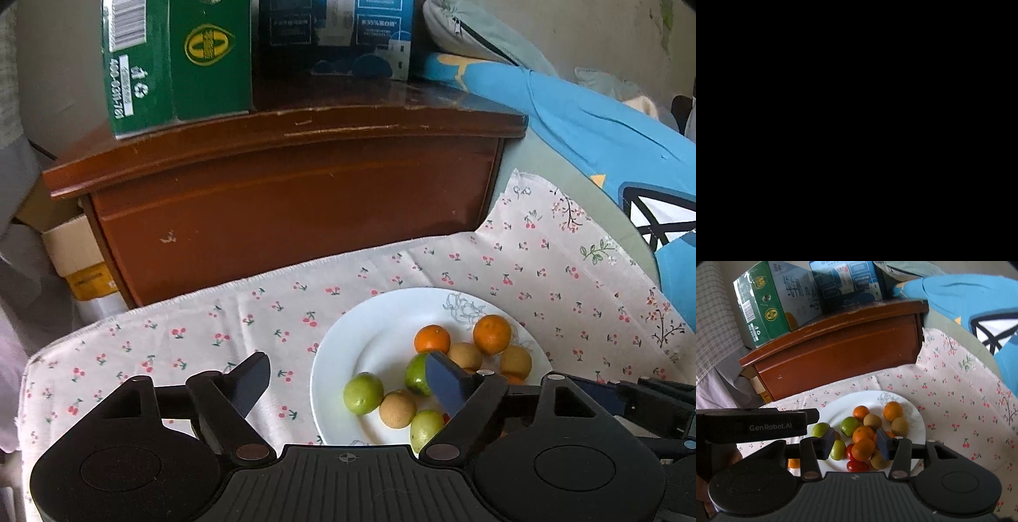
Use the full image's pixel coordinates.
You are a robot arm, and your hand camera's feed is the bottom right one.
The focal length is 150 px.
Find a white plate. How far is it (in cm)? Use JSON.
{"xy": [837, 409], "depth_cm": 29.8}
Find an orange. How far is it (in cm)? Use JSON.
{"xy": [863, 449], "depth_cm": 17.9}
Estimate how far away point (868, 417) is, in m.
0.24
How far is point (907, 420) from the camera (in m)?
0.23
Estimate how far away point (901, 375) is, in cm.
34.5
